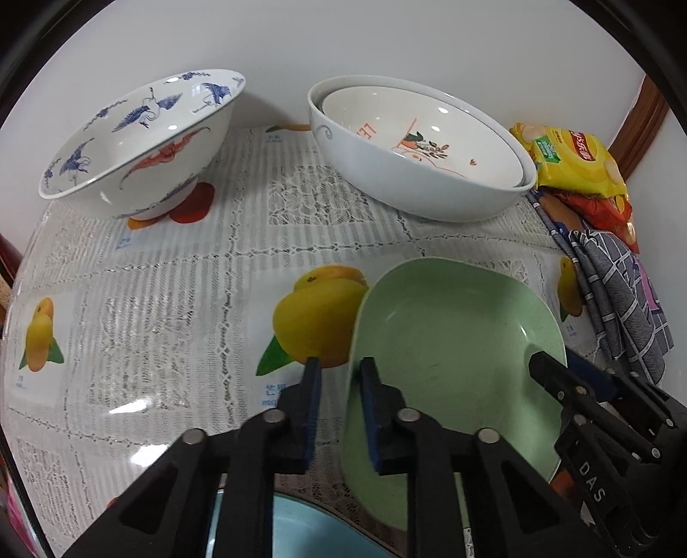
Q1. Give me the depth of the pale green rounded-square plastic plate at pixel column 455, row 339.
A1. 0.144 metres

Q2. Point column 199, row 286 is how far from the camera?
A2. 0.146 metres

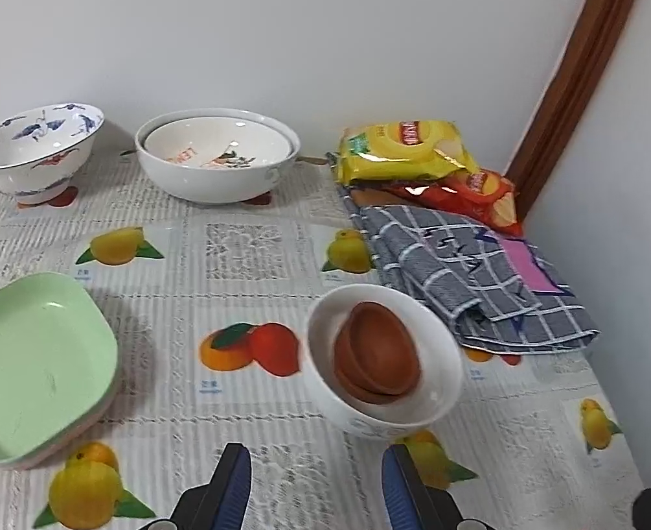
Q3. Give me the depth of point column 522, row 56.
A3. 0.545 metres

Q4. Point column 63, row 190 is how far from the camera?
A4. 0.417 metres

